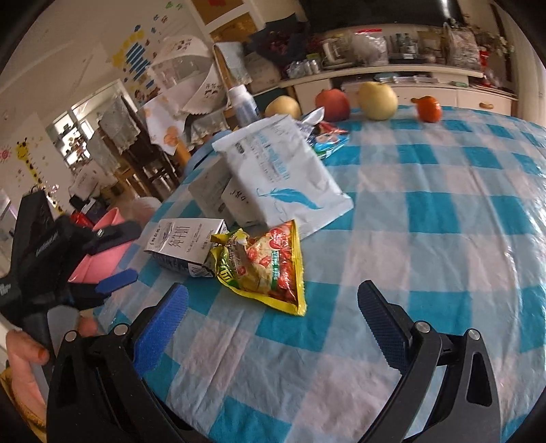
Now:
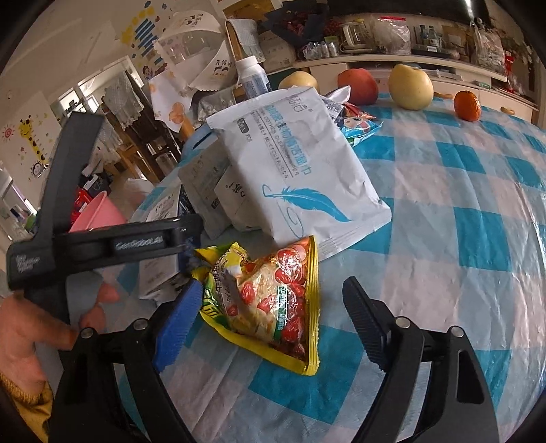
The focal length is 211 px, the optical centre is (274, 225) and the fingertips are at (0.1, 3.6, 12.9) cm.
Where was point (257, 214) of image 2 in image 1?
[254, 210]
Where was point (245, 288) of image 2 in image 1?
[250, 251]
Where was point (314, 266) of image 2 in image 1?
[296, 240]
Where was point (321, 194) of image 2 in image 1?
[297, 191]
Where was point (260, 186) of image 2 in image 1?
[255, 189]
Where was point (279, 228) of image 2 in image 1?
[270, 216]
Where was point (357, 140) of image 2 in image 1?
[329, 152]
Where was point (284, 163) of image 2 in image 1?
[270, 172]
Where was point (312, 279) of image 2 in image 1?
[295, 248]
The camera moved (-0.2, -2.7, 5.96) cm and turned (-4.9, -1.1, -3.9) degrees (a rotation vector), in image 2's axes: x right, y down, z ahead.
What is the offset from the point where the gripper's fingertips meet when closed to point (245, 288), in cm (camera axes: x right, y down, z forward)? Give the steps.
Match in image 1: (250, 251)
Lens distortion: small
With the camera's turn undone = (250, 251) rotated by (4.9, 1.1, 3.9) degrees = (253, 231)
Parallax in y = 231 - 288 = -57 px
Pixels from centre = 231 - 225 = 6 px
Depth = (focal length * move down - pixels from centre * move ahead) / parallax = (211 * (-2.7) - 6 * 5.96) / (-57) = (-569.7 - 35.76) / (-57) = -605.46 / (-57) = 10.6 cm
Right of the camera = (x - centre x) * depth / focal length = (245 - 274) * 10.6 / 211 = -1.5 cm
Down from the camera = (y - centre y) * depth / focal length = (288 - 225) * 10.6 / 211 = 3.2 cm
Offset = (right, down, depth) - fingertips = (-1.5, 3.2, 10.6) - (0.1, 3.6, 12.9) = (-1.6, -0.4, -2.3) cm
Between the fingers? yes
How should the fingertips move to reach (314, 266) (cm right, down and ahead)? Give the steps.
Match in image 1: (296, 240)
Lens distortion: small
With the camera's turn undone = (296, 240) rotated by (4.9, 1.1, 3.9) degrees = (300, 224)
Parallax in y = 224 - 266 = -42 px
Pixels from centre = 224 - 225 = -1 px
Depth = (focal length * move down - pixels from centre * move ahead) / parallax = (211 * (-2.7) - (-1) * 5.96) / (-42) = (-569.7 - (-5.96)) / (-42) = -563.74 / (-42) = 13.4 cm
Right of the camera = (x - centre x) * depth / focal length = (314 - 274) * 13.4 / 211 = 2.5 cm
Down from the camera = (y - centre y) * depth / focal length = (266 - 225) * 13.4 / 211 = 2.6 cm
Offset = (right, down, depth) - fingertips = (2.5, 2.6, 13.4) - (0.1, 3.6, 12.9) = (2.4, -1.0, 0.5) cm
Between the fingers? maybe
